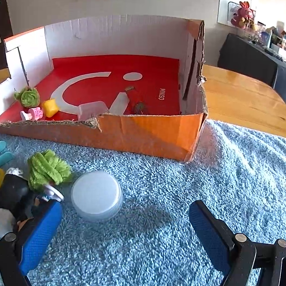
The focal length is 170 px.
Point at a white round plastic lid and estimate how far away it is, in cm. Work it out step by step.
Location: (97, 195)
Edge pixels: (71, 202), (121, 190)
Span in the image = √((121 - 71)² + (202 - 190)²) = 51 px
Physical span ≈ 3.8 cm
Distance from the camera = focal length · physical span / span in the image = 170 · 3.8 / 51 = 12.7 cm
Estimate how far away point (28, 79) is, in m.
0.248
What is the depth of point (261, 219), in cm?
10.3
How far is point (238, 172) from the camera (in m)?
0.135
